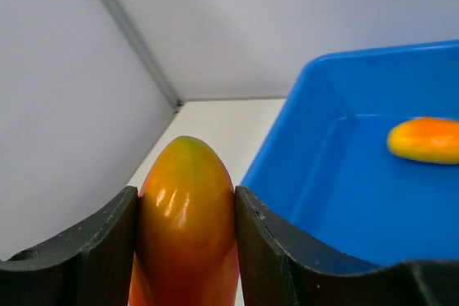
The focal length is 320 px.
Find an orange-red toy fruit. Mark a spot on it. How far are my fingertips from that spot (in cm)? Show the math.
Where the fingertips would meet: at (187, 193), depth ≈ 14.9 cm
Orange-red toy fruit: at (185, 237), depth ≈ 12.1 cm
Ahead = object depth - fingertip depth = 12.1 - 14.9 = -2.8 cm
Right of the fingertips ≈ 0.0 cm
Down from the fingertips ≈ 1.3 cm
Total distance = √(ahead² + right² + down²) = √((-2.8)² + 0.0² + 1.3²) = 3.1 cm
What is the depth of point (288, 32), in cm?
62.4
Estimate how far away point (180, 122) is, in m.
0.868
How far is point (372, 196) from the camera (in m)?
0.471
